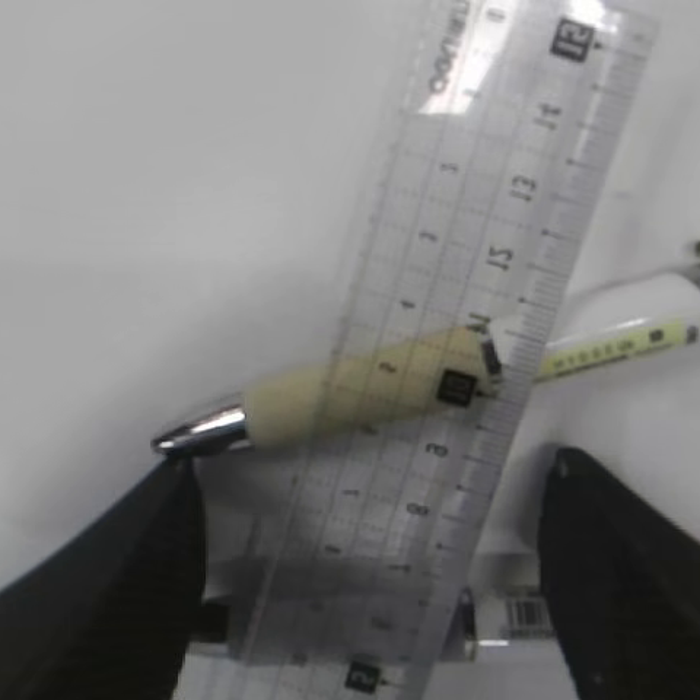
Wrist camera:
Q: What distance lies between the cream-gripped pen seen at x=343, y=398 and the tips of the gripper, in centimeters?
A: About 2.1 centimeters
